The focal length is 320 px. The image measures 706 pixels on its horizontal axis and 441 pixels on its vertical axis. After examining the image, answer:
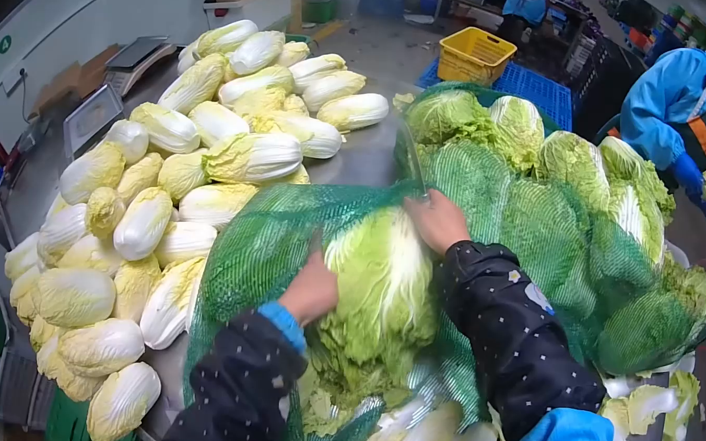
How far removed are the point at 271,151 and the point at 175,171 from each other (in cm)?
21.8

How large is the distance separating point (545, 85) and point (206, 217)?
302.5 centimetres

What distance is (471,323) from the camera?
0.308 metres

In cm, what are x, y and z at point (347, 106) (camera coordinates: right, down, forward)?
(-2.3, -29.5, 80.0)

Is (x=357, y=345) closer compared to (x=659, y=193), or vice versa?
(x=357, y=345)

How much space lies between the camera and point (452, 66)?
2.034m

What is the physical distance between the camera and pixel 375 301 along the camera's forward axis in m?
0.357

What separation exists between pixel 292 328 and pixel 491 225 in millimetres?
331

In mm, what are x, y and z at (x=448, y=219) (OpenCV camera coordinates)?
(116, -2, 381)

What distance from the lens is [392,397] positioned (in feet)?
1.408

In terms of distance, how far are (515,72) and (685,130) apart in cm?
225.3

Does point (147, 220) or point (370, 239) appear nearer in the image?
point (370, 239)

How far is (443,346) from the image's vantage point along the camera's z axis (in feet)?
1.866

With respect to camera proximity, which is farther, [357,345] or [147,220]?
[147,220]

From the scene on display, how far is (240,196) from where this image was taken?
0.630 m

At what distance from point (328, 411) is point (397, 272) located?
255mm

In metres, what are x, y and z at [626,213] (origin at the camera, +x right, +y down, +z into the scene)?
(0.469, -0.023, 0.408)

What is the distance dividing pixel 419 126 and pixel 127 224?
1.791 ft

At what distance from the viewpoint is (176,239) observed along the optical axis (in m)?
0.576

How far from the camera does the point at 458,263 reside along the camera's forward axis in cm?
31.9

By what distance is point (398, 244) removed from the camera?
1.322 feet
